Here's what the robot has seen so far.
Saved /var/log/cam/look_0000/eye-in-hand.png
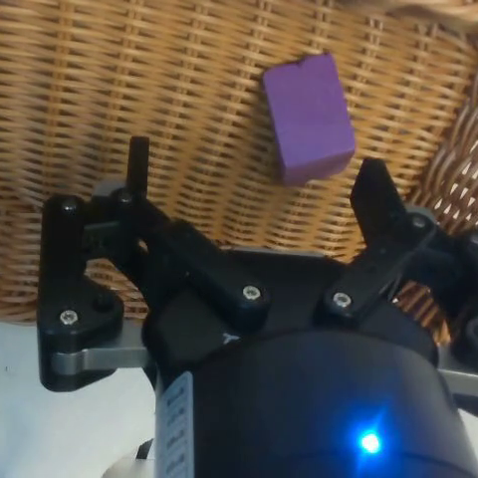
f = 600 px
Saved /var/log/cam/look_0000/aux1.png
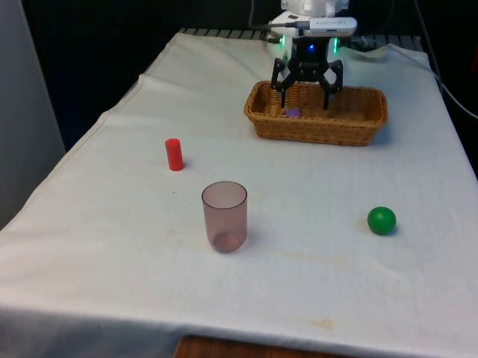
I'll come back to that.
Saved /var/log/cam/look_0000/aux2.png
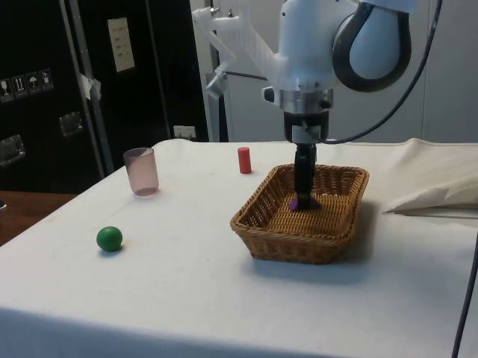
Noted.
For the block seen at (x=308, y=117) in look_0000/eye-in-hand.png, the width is 3.0 centimeters.
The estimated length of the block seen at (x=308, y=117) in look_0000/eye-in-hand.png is 5.3 centimeters.
